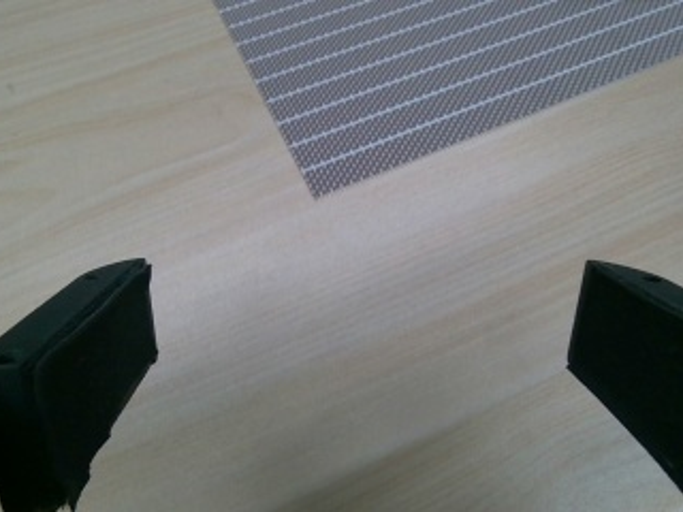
1. Which has more distance from the camera: the point at x=487, y=50 or the point at x=233, y=417? Answer in a sentence.
I think the point at x=487, y=50.
2. how far is it the point at x=276, y=58 to the point at x=487, y=50
(Unit: meters) A rough figure will do. Answer in a sentence.
My estimate is 0.09 metres.
3. What's the straight distance from the point at x=118, y=387 over to the point at x=233, y=417, in meters? A rough figure will do. Tell me briefly.
Roughly 0.06 metres.
4. Depth estimate for the point at x=276, y=58, please. (Unit: meters) A rough figure will do. Tell me briefly.
0.20 metres, roughly.
5. Where along the depth axis is the point at x=577, y=350, counting from the camera, in meters? A rough figure will do. Tell me briefly.
About 0.10 metres.
6. How far is the point at x=474, y=50 away from the point at x=526, y=372, in meters? A rough figure will do. Tell me briefly.
roughly 0.13 metres
